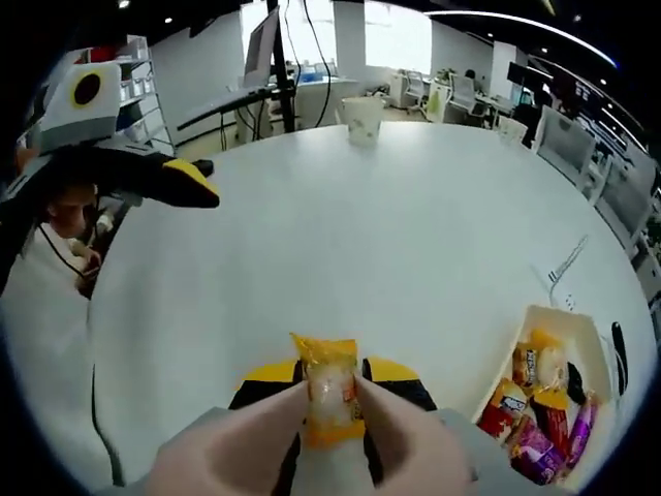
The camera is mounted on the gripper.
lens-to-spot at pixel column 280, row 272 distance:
182 millimetres.
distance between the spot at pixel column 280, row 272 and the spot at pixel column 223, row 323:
65 millimetres.
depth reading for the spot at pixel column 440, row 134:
410 millimetres.
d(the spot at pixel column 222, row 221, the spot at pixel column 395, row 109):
4417 millimetres.
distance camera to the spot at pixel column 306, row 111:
1840 millimetres.
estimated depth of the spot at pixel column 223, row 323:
152 millimetres.
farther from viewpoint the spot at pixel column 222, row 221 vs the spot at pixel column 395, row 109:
The spot at pixel column 395, row 109.
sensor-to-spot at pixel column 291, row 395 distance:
70 millimetres.
